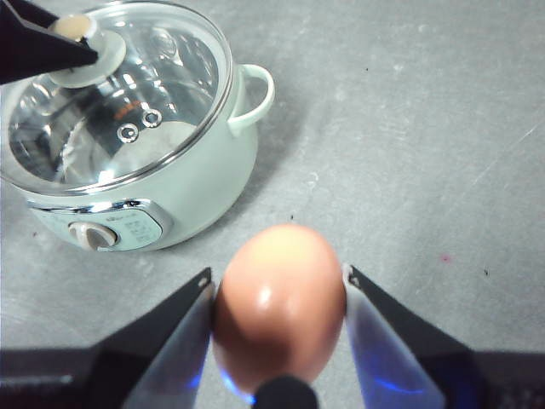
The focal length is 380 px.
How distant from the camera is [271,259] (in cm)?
11.4

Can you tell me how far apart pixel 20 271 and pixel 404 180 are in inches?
17.28

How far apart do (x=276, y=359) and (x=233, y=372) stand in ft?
0.050

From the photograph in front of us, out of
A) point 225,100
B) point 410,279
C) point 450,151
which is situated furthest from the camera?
point 450,151

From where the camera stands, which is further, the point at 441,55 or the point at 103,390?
the point at 441,55

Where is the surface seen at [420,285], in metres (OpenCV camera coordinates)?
(0.135, 0.079, 0.370)

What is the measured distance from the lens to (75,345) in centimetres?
38.0

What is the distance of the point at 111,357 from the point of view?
0.208 feet

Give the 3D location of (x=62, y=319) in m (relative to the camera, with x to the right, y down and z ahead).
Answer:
(-0.222, 0.120, 0.395)

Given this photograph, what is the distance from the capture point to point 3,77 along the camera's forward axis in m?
0.274

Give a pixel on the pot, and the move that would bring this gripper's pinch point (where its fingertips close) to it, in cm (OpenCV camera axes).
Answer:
(197,187), offset (-7.4, -4.0, 21.4)

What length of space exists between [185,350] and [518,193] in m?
0.414

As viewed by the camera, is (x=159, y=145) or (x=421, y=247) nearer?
(x=421, y=247)

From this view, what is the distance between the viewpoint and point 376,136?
46.1cm

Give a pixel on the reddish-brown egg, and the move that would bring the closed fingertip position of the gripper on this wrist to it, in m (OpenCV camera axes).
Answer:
[279, 308], offset (0.000, 0.003, -0.029)

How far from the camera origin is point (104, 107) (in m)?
0.465

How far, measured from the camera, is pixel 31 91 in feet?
1.318

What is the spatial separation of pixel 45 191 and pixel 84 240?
0.051 meters

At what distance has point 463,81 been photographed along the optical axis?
486 mm
